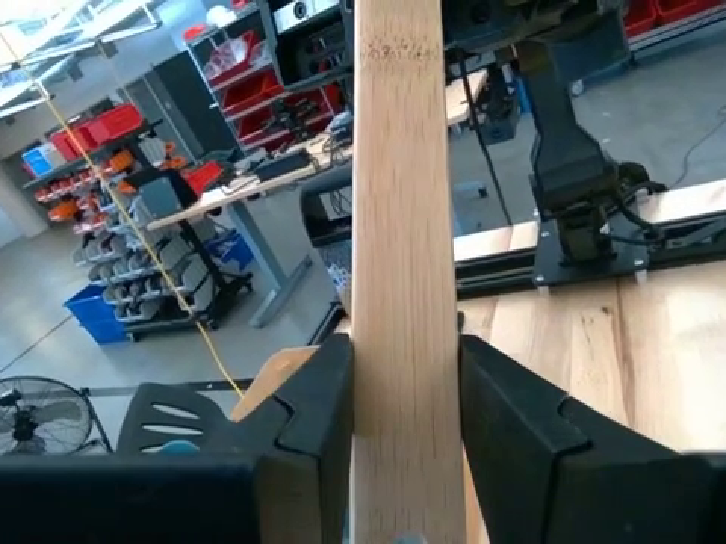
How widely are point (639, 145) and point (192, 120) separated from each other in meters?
4.051

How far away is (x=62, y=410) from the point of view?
2297mm

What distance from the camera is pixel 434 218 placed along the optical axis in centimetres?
10.7

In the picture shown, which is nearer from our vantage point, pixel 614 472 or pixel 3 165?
pixel 614 472

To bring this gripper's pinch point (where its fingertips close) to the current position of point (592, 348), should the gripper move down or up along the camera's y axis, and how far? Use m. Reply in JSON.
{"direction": "down", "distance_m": 0.058}

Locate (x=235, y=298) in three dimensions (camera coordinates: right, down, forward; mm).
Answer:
(-887, 183, 3391)

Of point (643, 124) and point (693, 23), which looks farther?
point (693, 23)

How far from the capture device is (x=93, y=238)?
3.229m

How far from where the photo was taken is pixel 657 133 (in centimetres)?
285.0

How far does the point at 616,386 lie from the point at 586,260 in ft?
0.602

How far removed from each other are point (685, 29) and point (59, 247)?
5.900 meters

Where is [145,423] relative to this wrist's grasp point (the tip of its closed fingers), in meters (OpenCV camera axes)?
(-0.229, 0.134, 0.381)

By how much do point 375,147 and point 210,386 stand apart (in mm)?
2621

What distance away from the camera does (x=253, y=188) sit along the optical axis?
2.415 meters

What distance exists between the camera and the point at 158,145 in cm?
295.7

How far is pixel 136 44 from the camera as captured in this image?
14.950 ft

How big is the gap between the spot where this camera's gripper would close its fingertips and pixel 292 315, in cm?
281.5

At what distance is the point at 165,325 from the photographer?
128.04 inches

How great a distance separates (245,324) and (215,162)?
0.990 m

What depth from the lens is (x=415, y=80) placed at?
0.379 feet

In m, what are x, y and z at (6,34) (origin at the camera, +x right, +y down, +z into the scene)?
(-3.083, -2.062, 4.194)

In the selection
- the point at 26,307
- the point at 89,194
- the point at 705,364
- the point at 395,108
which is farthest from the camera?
the point at 26,307

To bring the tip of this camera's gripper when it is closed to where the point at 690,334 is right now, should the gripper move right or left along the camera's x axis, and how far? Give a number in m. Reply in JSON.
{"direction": "right", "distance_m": 0.300}

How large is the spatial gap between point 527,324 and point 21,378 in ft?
7.998

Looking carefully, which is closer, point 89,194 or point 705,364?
point 705,364

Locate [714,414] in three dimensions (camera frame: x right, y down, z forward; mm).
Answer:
(279, 113, 385)

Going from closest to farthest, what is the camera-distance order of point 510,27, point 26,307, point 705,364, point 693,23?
point 510,27 → point 705,364 → point 693,23 → point 26,307
